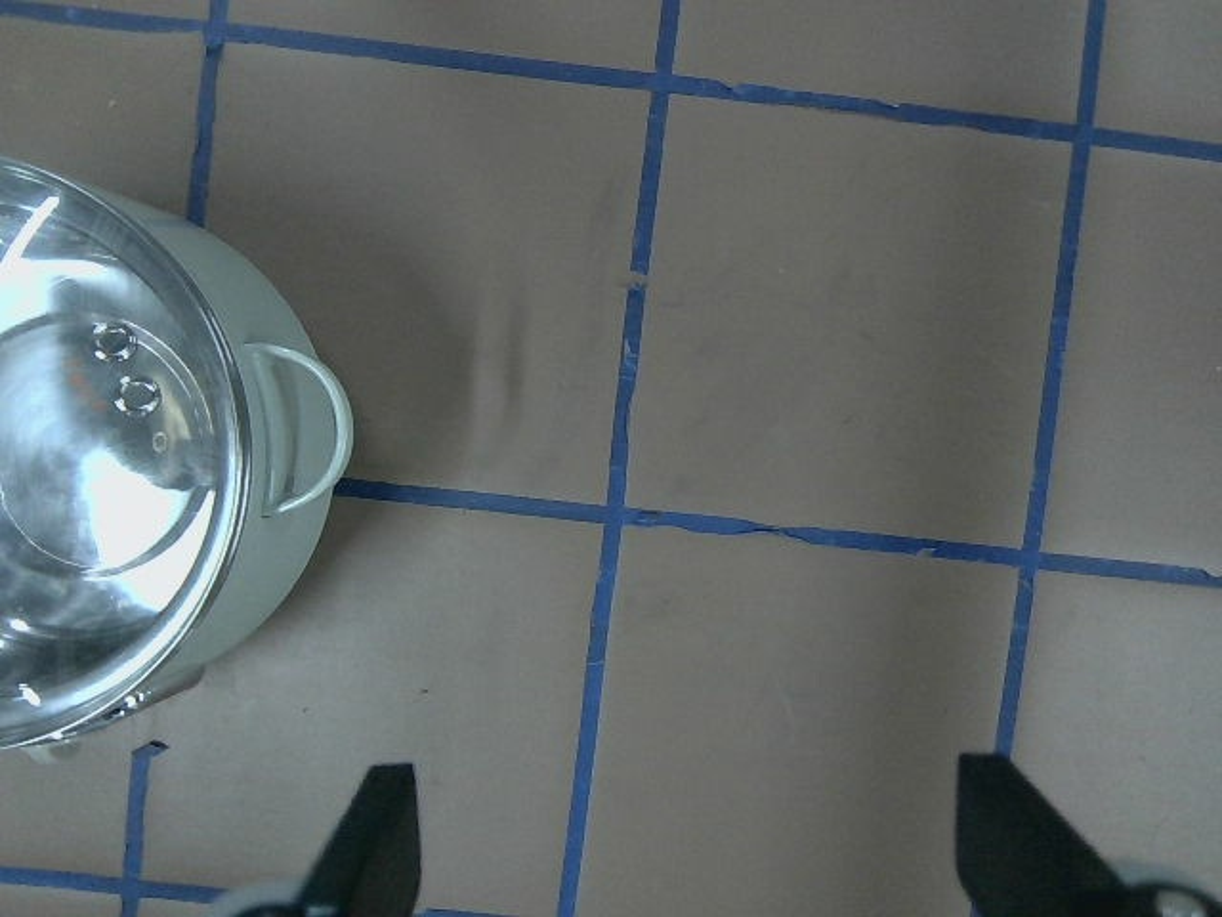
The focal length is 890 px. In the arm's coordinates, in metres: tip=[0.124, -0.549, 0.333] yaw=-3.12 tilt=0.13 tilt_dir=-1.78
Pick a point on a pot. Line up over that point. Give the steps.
Pot: at (176, 421)
Spot straight below the gripper: (621, 572)
Offset right in the picture ≈ -0.223 m
Offset up in the picture ≈ 0.085 m
Picture right, in the arm's axes = (cos(yaw), sin(yaw)) = (cos(-3.12), sin(-3.12)) = (-1.000, -0.022)
Picture up, in the arm's axes = (-sin(yaw), cos(yaw)) = (0.022, -1.000)
Move = offset right × picture right + offset up × picture up = -0.223 × (-1.000, -0.022) + 0.085 × (0.022, -1.000) = (0.225, -0.080) m
New position = tip + move = (0.124, -0.549) + (0.225, -0.080) = (0.349, -0.629) m
Distance to move = √(0.225² + (-0.080)²) = 0.239 m
Already lined up (within 0.02 m)? 0.239 ≥ 0.02, so no
